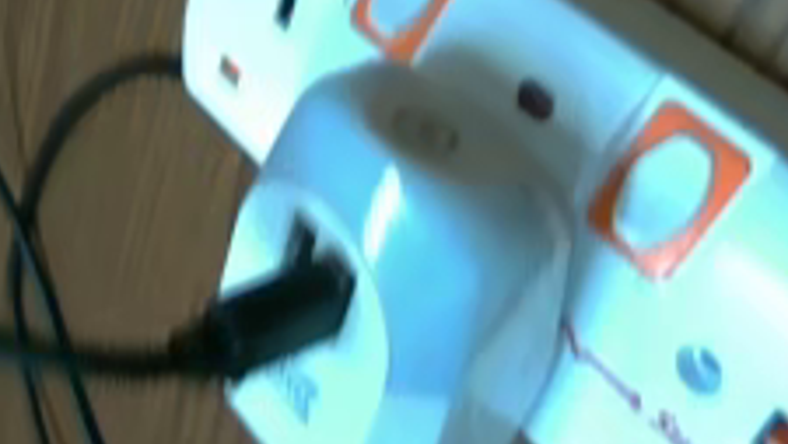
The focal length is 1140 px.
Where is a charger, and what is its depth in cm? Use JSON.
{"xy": [401, 194], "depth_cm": 15.0}
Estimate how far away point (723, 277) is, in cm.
15.0
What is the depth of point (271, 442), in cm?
17.9
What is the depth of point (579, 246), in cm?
16.8
